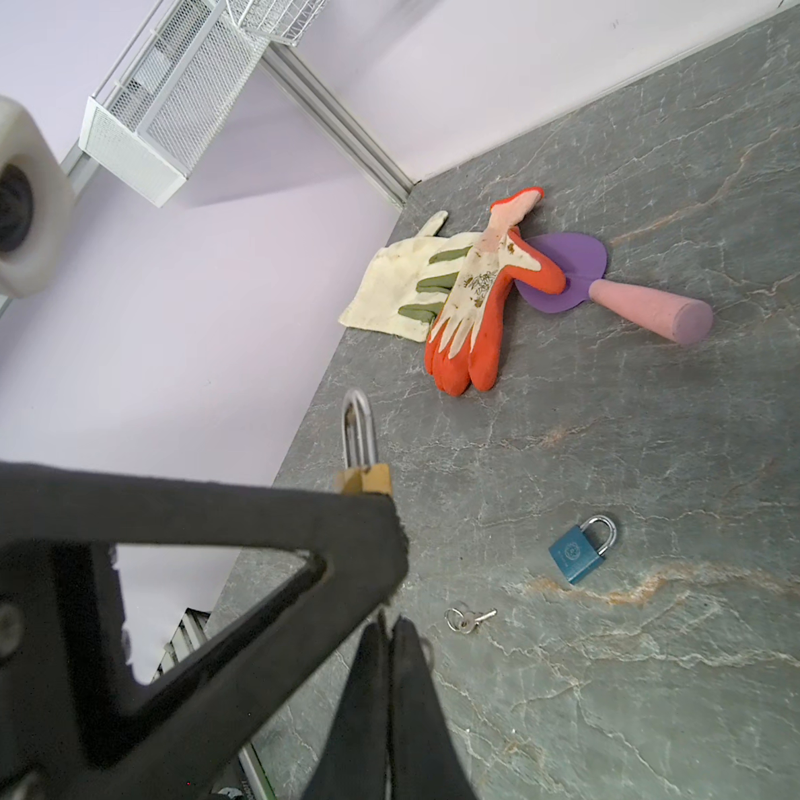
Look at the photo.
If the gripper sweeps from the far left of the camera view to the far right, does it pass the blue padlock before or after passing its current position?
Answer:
After
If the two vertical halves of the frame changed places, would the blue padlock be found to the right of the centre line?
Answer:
No
